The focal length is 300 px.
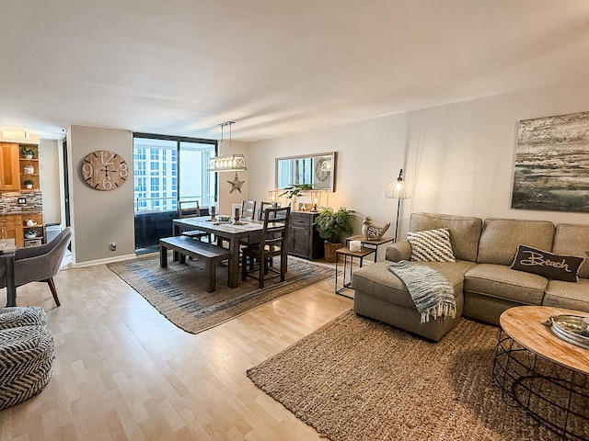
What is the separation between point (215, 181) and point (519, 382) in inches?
235

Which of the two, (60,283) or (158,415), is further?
(60,283)

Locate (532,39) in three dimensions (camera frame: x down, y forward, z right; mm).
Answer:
(-1233, 2010, 1614)

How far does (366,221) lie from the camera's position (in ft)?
12.8

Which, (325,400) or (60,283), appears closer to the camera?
(325,400)

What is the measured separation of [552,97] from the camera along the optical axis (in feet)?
9.99

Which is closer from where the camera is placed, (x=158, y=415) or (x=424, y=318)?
(x=158, y=415)

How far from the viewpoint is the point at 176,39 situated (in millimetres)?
1979

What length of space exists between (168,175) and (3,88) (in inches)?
127

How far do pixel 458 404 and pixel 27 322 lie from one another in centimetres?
304

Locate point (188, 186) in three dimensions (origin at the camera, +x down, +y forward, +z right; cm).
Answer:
(-71, 626, -225)

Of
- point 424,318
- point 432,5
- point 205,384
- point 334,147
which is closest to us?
point 432,5

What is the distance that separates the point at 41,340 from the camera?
1.99 meters

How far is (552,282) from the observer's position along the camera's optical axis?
2.67m

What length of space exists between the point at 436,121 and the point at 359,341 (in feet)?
9.76

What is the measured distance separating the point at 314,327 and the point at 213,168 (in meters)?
2.88

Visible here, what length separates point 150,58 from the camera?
225 cm

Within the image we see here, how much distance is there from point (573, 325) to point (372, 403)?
53.5 inches

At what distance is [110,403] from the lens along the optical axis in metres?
1.83

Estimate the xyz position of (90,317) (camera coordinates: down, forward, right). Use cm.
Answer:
(97, 296, -203)

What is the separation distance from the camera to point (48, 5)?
1581mm

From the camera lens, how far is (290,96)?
10.7 feet

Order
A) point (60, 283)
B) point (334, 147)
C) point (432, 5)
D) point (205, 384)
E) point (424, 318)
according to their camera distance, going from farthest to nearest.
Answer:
point (334, 147) > point (60, 283) > point (424, 318) > point (205, 384) > point (432, 5)
